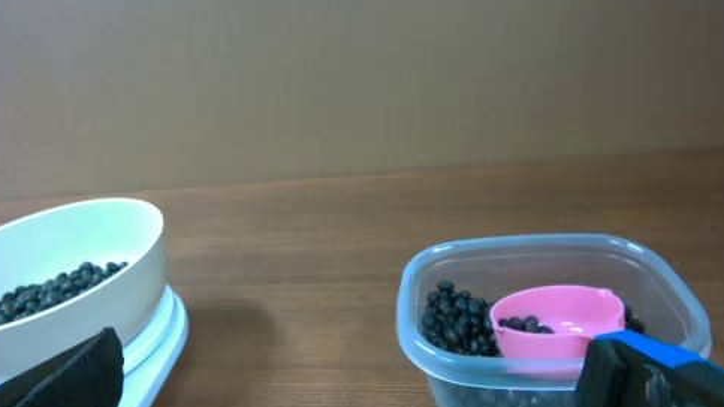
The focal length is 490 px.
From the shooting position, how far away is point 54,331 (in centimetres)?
28.0

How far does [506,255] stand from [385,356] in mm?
112

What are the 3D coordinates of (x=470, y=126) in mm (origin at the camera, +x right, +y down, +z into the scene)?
(135, -96, 601)

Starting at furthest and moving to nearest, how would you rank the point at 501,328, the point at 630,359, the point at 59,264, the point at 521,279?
the point at 59,264
the point at 521,279
the point at 501,328
the point at 630,359

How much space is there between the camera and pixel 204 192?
65.0cm

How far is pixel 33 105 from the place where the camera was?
646mm

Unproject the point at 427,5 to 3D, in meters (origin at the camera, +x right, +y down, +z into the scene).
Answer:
(0.074, -0.225, 0.540)

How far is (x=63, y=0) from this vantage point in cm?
57.6

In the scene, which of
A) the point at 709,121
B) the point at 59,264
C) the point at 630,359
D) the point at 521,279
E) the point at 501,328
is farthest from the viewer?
the point at 709,121

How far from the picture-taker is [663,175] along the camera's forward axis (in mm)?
536

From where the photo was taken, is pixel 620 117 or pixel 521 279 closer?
pixel 521 279

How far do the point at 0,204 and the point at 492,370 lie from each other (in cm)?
76.6

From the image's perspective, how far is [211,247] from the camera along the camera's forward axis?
1.703 ft

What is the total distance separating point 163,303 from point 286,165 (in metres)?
0.309

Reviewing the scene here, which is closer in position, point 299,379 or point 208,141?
point 299,379

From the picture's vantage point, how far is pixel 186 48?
23.26 inches

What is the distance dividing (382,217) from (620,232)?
0.233 metres

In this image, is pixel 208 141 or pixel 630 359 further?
pixel 208 141

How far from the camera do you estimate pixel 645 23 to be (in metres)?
0.527

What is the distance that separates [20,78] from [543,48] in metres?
0.669

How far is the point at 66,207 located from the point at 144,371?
16.5cm

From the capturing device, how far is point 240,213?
22.96 inches

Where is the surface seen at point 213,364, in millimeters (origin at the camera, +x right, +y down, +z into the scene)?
(-112, 120, 367)
